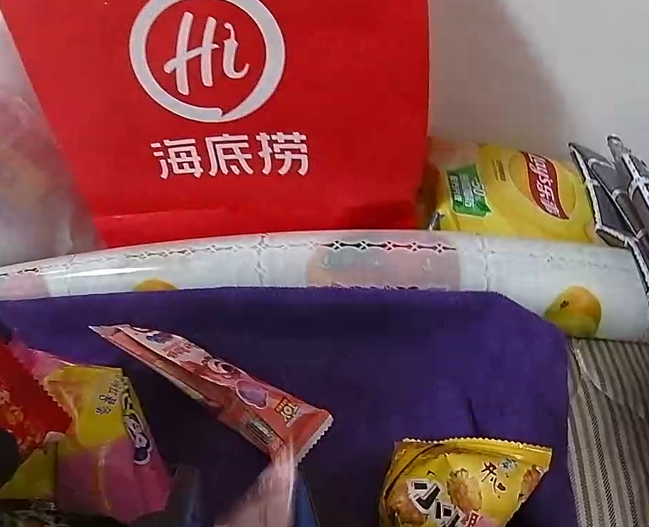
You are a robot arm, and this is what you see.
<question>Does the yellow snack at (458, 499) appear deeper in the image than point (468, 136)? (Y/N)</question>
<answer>N</answer>
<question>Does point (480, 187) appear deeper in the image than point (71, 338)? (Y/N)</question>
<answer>Y</answer>
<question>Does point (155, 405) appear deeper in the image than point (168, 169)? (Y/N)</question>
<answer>N</answer>
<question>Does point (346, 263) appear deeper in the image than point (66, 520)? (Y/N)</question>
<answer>Y</answer>
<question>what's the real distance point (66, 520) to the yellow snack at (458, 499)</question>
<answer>About 14.9cm</answer>
